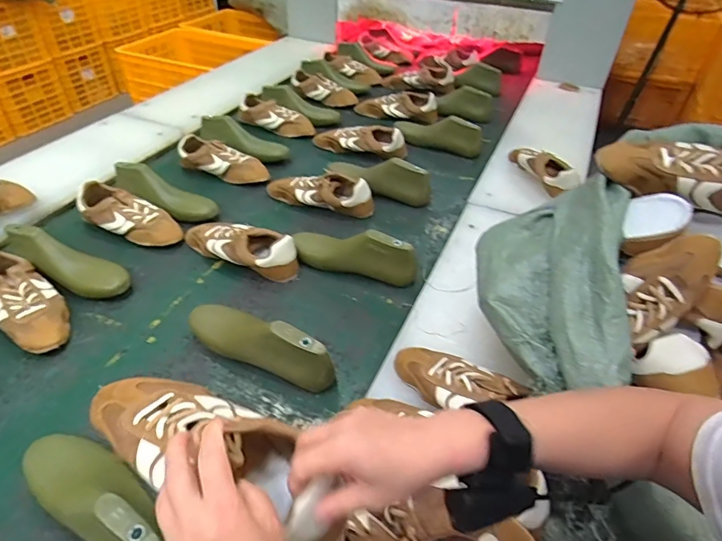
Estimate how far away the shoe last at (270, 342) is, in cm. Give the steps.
Opposite edges: (189, 314), (334, 373)
True size parallel to the image plane ~ 25.5 cm
Apparent size = sqrt((334 - 189)**2 + (373 - 314)**2) = 157 px
Focal length ~ 460 px
Distance = focal length * true size / apparent size = 460 * 25.5 / 157 = 74.7 cm
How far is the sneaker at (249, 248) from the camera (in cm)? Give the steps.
Opposite edges: (186, 232), (299, 265)
True size parallel to the image plane ~ 24.0 cm
Apparent size = sqrt((299 - 186)**2 + (265 - 232)**2) = 118 px
Distance = focal length * true size / apparent size = 460 * 24.0 / 118 = 93.6 cm
